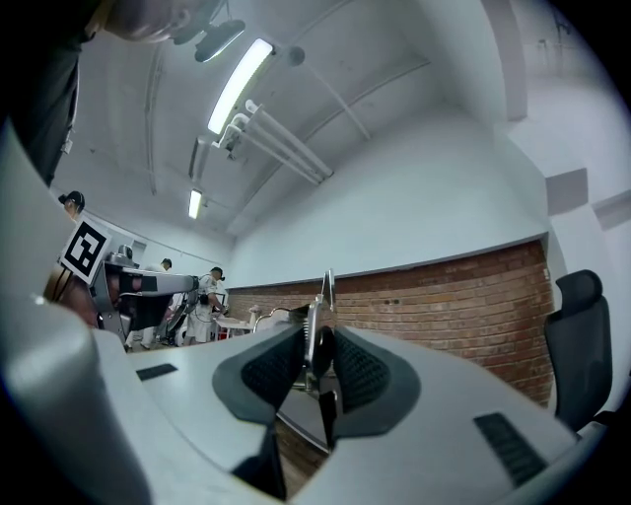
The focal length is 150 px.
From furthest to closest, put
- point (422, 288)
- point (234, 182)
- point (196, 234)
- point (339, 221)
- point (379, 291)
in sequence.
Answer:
point (196, 234), point (234, 182), point (339, 221), point (379, 291), point (422, 288)

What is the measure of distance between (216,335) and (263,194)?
342.1 cm

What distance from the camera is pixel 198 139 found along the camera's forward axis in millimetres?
1280

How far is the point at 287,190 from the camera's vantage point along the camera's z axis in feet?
8.165

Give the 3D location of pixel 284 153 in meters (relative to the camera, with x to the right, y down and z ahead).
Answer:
(-0.438, -1.252, 1.650)

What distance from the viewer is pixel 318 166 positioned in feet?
5.523

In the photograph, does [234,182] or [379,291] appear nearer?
[379,291]

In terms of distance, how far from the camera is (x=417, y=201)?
93.2 cm

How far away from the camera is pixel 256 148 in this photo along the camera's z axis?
182.0cm

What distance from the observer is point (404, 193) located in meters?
1.021

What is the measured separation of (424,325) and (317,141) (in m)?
2.202

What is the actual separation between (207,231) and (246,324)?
3335 mm

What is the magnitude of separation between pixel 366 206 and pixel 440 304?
0.945m

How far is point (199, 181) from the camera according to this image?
1868mm

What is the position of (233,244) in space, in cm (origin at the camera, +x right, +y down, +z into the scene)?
(-268.9, -26.7, 427.6)

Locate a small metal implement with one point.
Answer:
(322,295)

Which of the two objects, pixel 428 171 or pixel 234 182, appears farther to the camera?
pixel 234 182

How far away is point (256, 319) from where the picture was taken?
2.114m
